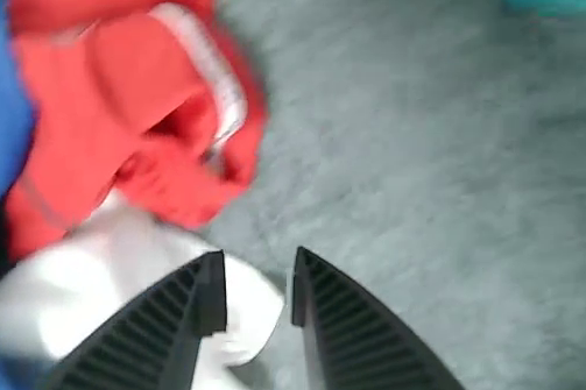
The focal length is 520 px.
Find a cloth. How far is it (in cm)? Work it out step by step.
Location: (143, 90)
Opposite edges: (37, 109), (260, 93)
Size in pixels = sqrt((260 - 37)**2 + (109 - 93)**2) = 224 px
Physical size ~ 9.7 cm
Distance = focal length * physical size / size in pixels = 520 * 9.7 / 224 = 22.5 cm
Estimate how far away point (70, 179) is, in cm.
22.6
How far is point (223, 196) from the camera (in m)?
0.250
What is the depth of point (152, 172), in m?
0.242
